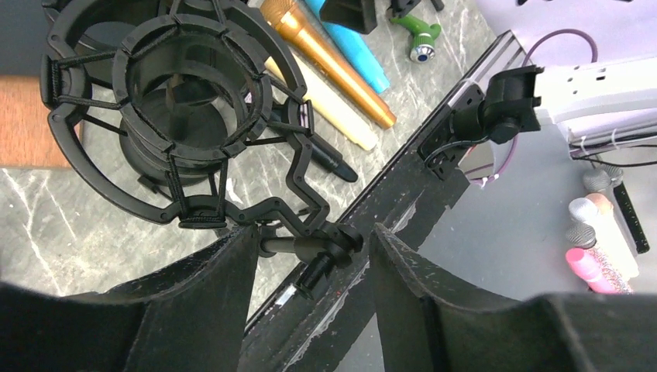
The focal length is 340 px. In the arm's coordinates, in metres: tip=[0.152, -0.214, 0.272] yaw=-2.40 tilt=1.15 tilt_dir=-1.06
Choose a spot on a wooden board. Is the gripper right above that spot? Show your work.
Wooden board: pixel (28, 145)
Going straight down, the gripper lands at: (218, 243)
Gap right in the image ≈ -0.178 m
Gap up in the image ≈ 0.083 m
Image right, in the arm's axes = (cos(yaw), sin(yaw)) = (cos(-2.40), sin(-2.40)) = (-0.737, -0.675)
Image up, in the arm's axes = (-sin(yaw), cos(yaw)) = (0.675, -0.737)
Move = gap right * image right + gap up * image up = -0.178 * (-0.737, -0.675) + 0.083 * (0.675, -0.737) = (0.187, 0.059) m
Goal = tip + move = (0.152, -0.214) + (0.187, 0.059) = (0.339, -0.155) m
Length of the move = sqrt(0.187^2 + 0.059^2) = 0.196 m
Lined up (within 0.02 m)? 0.196 >= 0.02, so no
